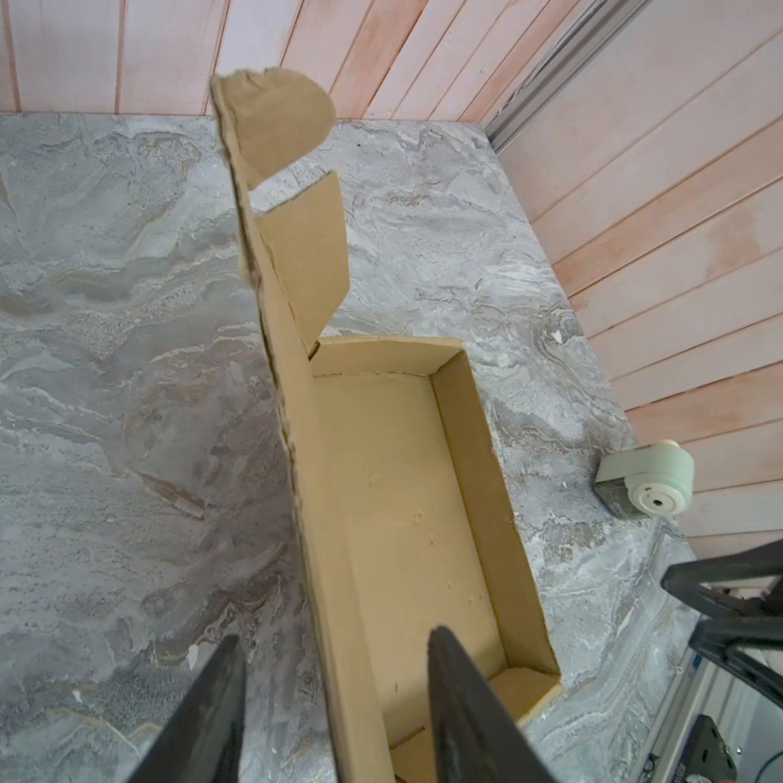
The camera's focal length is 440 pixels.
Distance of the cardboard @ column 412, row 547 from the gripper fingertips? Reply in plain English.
Estimated at 11.3 inches.

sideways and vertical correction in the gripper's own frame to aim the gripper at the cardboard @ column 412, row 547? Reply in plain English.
The gripper should go 2.6 inches right and 7.0 inches down.

